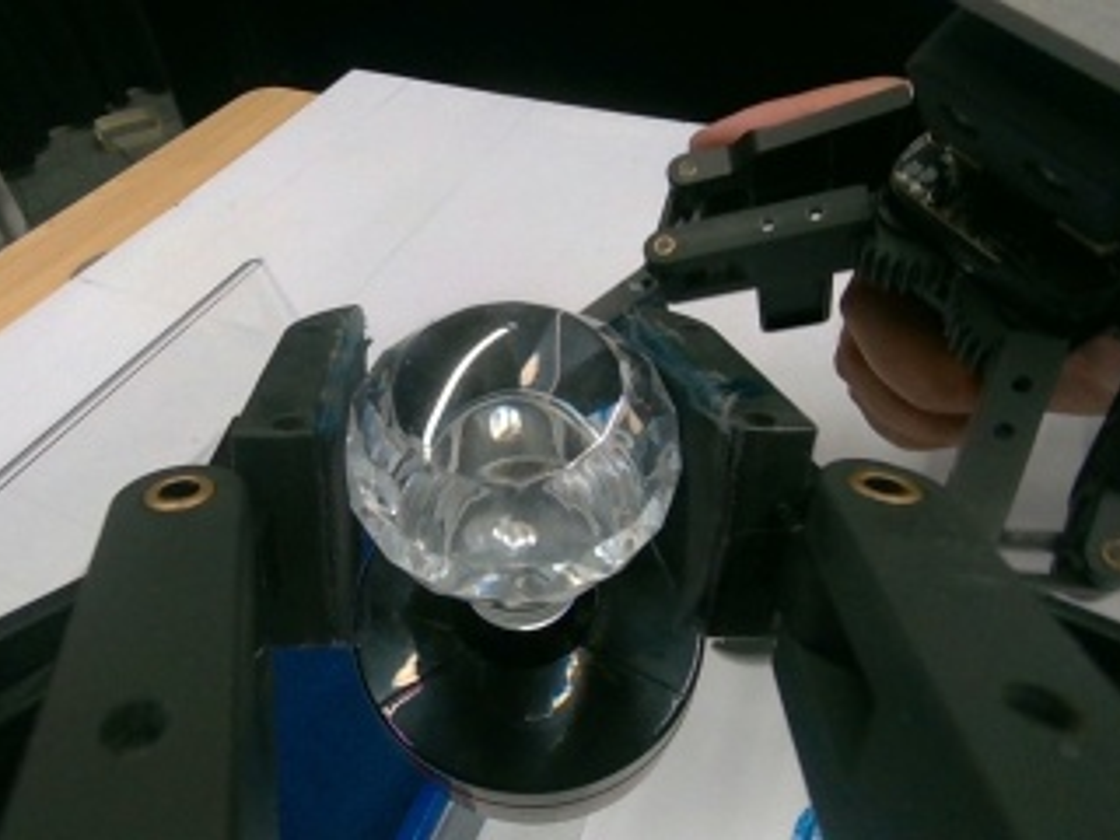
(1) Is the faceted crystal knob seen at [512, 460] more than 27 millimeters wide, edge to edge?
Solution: yes
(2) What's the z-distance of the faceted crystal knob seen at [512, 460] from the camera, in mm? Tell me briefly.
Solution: Around 93 millimeters.
